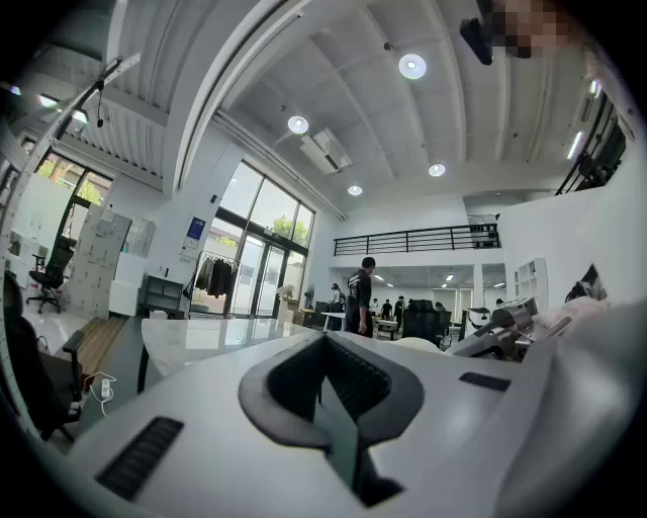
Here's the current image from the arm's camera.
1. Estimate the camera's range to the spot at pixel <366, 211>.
643.2 cm or so.
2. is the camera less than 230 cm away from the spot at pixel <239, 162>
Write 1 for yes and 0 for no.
0
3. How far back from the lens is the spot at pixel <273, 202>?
Approximately 495.1 cm.
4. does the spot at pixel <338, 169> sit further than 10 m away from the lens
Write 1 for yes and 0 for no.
0
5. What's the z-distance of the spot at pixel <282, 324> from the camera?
The camera is 131.2 cm from the spot at pixel <282, 324>.
